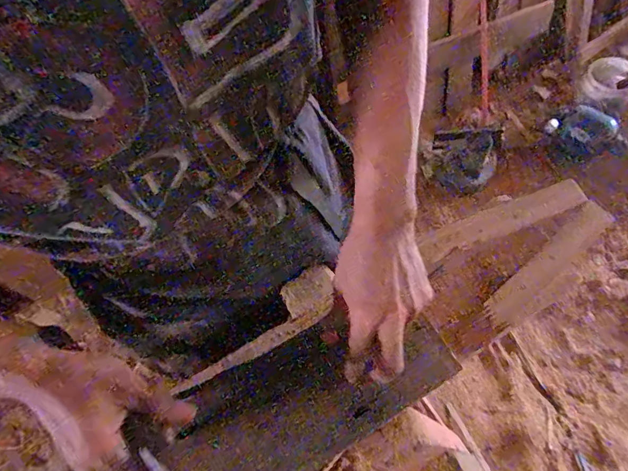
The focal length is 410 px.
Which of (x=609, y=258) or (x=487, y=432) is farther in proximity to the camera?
(x=609, y=258)

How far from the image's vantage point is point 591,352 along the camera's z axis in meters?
1.16

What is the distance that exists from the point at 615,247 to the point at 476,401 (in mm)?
704

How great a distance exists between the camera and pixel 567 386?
3.665 ft

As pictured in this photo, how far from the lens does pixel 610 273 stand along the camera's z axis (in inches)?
49.37

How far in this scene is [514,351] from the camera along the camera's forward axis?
3.871ft

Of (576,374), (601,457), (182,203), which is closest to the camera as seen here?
(182,203)

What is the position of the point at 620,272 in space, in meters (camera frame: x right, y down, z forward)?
(0.986, 0.120, 1.256)

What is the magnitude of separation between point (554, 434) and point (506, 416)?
0.403 ft

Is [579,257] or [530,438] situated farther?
[579,257]

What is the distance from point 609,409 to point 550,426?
0.18 meters

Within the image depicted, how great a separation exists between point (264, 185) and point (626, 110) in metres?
1.75

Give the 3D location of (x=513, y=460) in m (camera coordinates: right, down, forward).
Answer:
(0.516, 0.580, 1.029)

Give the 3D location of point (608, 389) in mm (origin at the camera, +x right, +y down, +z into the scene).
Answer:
(829, 435, 1105)

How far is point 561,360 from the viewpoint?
3.789 ft

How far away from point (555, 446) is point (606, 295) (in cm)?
50.2

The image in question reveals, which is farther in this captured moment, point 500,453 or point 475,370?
point 475,370

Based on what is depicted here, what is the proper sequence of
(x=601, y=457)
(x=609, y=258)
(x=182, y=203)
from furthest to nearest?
(x=609, y=258)
(x=601, y=457)
(x=182, y=203)

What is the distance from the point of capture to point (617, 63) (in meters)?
1.50

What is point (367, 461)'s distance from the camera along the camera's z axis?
104.2 cm

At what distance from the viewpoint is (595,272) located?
1.26 metres

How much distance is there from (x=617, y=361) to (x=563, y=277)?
27.4 centimetres

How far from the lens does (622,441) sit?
102.6 centimetres
